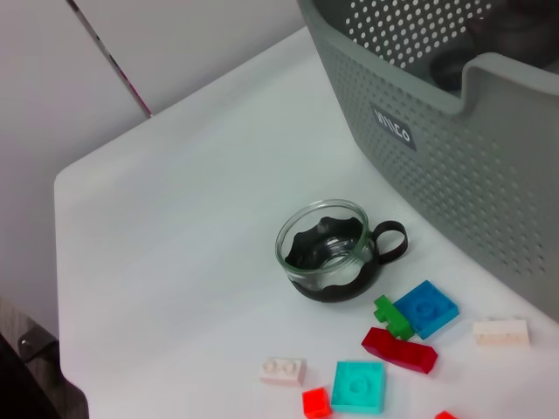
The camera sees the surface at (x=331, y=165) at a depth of 52.3 centimetres.
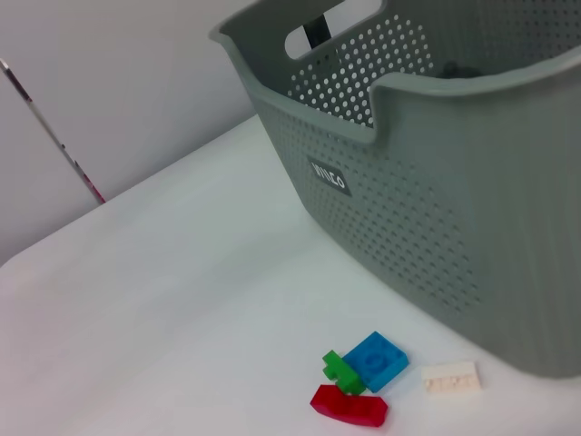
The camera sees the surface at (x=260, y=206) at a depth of 59.2 centimetres.
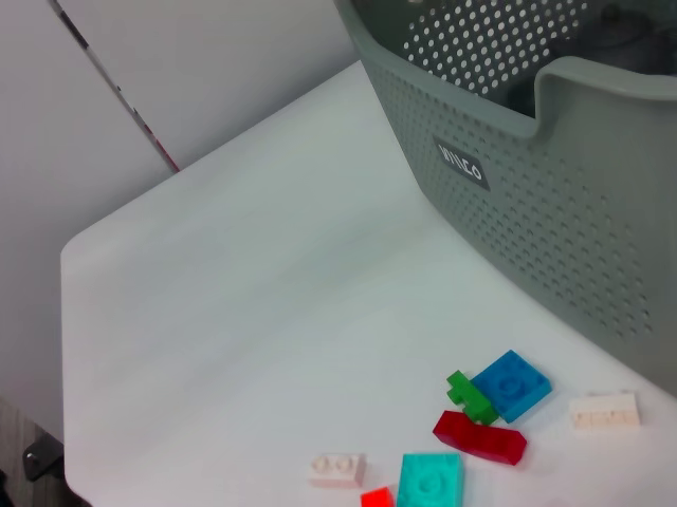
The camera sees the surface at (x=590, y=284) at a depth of 30.7 centimetres.
